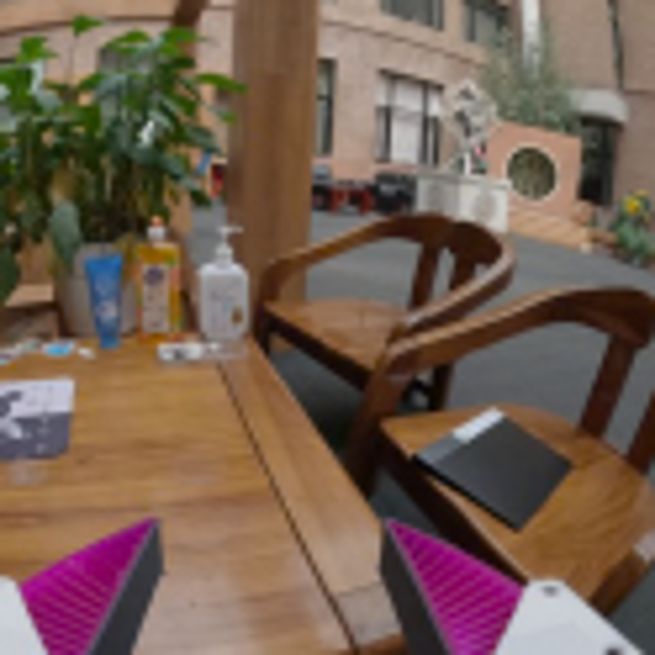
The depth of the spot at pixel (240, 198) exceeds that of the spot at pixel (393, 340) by 80.1 centimeters.
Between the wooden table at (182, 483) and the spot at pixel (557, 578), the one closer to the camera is the wooden table at (182, 483).
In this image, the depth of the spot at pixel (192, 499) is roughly 42.3 centimeters.
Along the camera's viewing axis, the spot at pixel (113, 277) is 71.8 centimeters out.
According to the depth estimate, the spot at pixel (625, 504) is 70.3 centimeters from the camera.
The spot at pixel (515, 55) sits 677.5 centimeters from the camera.
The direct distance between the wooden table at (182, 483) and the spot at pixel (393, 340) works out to 69.2 centimeters.
